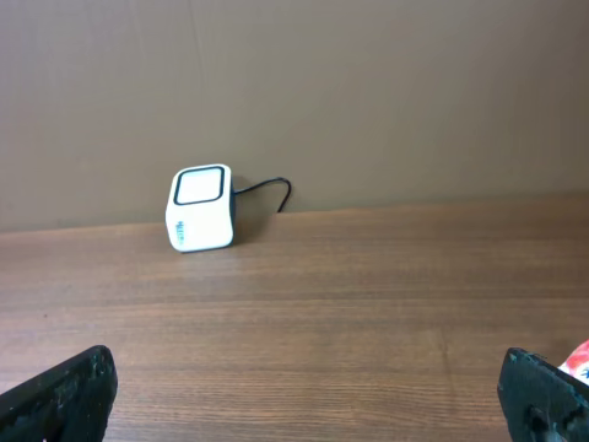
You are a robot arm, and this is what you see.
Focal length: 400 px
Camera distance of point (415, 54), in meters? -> 0.541 meters.
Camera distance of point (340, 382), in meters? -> 0.324 meters.
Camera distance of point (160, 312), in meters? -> 0.446 meters.
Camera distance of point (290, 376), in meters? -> 0.337 meters.
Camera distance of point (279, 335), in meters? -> 0.385 meters.
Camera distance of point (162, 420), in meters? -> 0.316 meters.
